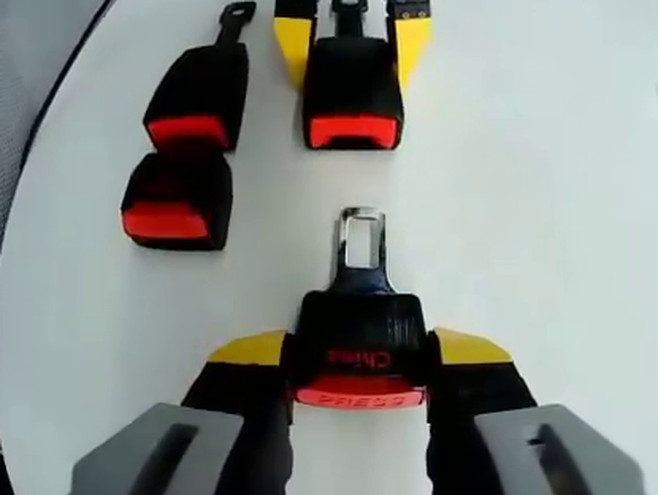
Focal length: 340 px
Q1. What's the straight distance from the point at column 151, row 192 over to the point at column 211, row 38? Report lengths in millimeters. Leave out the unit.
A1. 154

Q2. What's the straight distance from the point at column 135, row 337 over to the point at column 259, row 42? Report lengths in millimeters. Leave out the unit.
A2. 210

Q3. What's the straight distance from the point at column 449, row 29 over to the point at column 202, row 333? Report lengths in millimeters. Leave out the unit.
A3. 271

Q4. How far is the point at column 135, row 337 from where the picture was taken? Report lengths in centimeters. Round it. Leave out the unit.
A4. 15

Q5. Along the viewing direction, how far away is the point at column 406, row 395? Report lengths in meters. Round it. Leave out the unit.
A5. 0.12

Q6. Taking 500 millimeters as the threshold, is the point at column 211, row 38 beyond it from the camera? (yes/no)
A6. no

